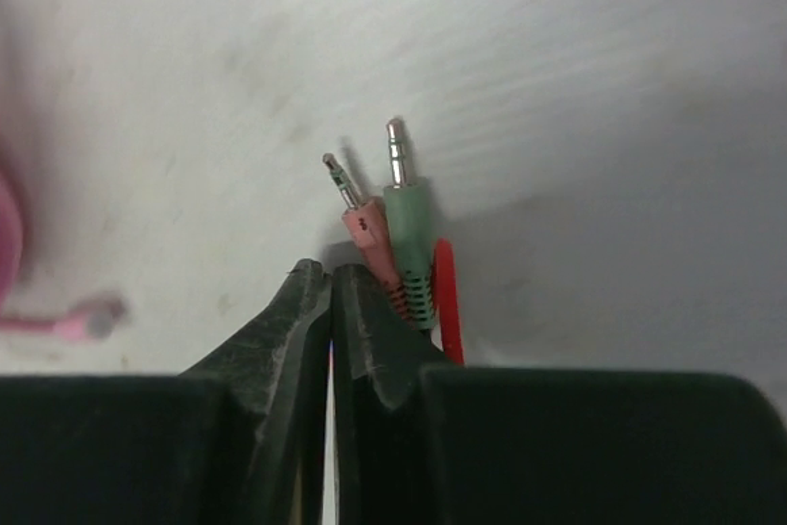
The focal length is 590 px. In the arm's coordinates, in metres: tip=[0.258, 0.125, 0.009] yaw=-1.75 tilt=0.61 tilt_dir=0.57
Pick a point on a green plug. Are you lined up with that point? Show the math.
Green plug: at (404, 196)
Spot straight below the gripper: (336, 265)
Gap right in the image ≈ 0.020 m
Gap up in the image ≈ 0.026 m
Image right, in the arm's axes = (cos(yaw), sin(yaw)) = (cos(-1.75), sin(-1.75)) = (-0.178, -0.984)
Image up, in the arm's axes = (-sin(yaw), cos(yaw)) = (0.984, -0.178)
Move = gap right * image right + gap up * image up = 0.020 * (-0.178, -0.984) + 0.026 * (0.984, -0.178) = (0.022, -0.024) m
Goal = tip + move = (0.258, 0.125) + (0.022, -0.024) = (0.280, 0.101) m
Length of the move = sqrt(0.022^2 + (-0.024)^2) = 0.033 m
Lined up (within 0.02 m)? 0.033 >= 0.02, so no
